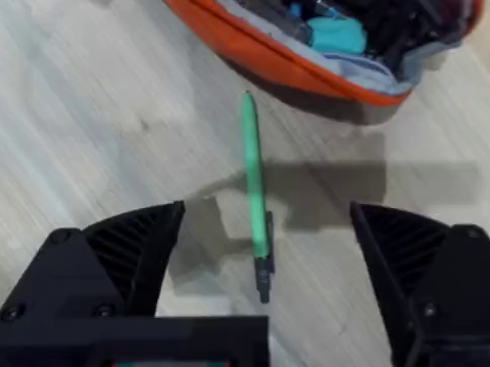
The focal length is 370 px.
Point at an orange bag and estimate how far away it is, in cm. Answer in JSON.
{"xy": [235, 40], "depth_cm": 18.4}
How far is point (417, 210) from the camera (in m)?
0.262
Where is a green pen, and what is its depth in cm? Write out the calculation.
Position in the image: (260, 217)
Opposite edges: (248, 92), (268, 302)
Size in the image = sqrt((268 - 248)^2 + (302 - 92)^2) = 211 px
Actual size: about 14.7 cm
Depth = focal length * actual size / size in the image = 370 * 14.7 / 211 = 25.8 cm
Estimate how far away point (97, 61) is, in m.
0.268
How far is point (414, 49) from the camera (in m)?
0.216
